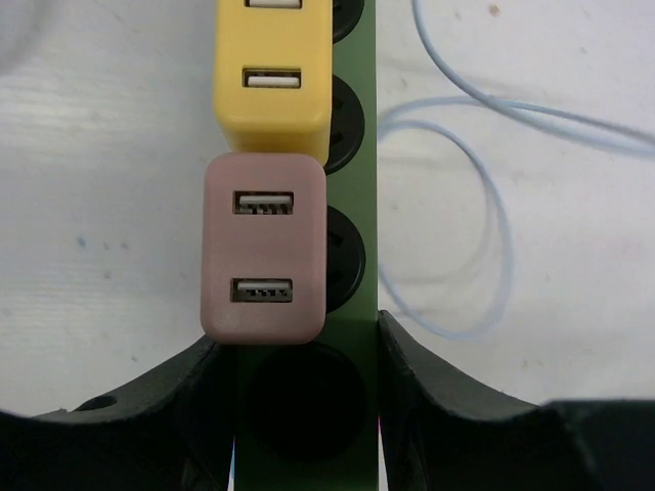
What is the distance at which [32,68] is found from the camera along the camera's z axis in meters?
0.164

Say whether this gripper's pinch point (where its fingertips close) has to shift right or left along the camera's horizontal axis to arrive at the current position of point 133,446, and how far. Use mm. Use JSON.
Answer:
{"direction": "left", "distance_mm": 20}

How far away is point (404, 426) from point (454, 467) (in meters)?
0.031

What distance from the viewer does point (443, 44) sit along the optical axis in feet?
0.713

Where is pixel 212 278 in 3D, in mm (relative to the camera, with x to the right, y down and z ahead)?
(-24, 6, 80)

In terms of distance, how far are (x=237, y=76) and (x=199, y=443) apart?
0.254 feet

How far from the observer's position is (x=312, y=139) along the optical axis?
90mm

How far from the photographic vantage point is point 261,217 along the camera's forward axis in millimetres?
82

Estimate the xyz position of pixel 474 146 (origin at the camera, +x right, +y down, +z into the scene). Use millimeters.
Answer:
(83, -61, 236)

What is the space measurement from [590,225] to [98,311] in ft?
1.016

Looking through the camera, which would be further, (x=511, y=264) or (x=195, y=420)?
(x=511, y=264)

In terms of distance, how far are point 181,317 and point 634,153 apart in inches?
12.39

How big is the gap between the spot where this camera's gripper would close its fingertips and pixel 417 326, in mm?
120

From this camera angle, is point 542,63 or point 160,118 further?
point 542,63

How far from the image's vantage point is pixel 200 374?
8.7cm

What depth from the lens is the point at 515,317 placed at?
0.274 m

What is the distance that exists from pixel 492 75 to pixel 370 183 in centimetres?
15.1

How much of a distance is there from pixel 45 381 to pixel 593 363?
1.188 feet

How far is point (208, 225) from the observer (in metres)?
0.081

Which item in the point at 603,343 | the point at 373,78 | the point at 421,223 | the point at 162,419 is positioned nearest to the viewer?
the point at 162,419

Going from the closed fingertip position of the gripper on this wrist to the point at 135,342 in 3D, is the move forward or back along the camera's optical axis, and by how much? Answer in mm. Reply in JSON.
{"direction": "forward", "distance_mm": 51}

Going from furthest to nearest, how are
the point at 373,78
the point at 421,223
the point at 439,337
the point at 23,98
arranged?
the point at 439,337, the point at 421,223, the point at 23,98, the point at 373,78

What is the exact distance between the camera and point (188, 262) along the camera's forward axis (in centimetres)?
19.9

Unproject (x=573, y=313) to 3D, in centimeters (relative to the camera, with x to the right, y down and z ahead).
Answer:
(17.6, 4.8, 29.0)

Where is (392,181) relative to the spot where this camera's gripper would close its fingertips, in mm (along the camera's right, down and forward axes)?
(41, -62, 76)

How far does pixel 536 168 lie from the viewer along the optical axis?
9.98 inches

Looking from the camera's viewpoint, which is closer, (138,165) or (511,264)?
(138,165)
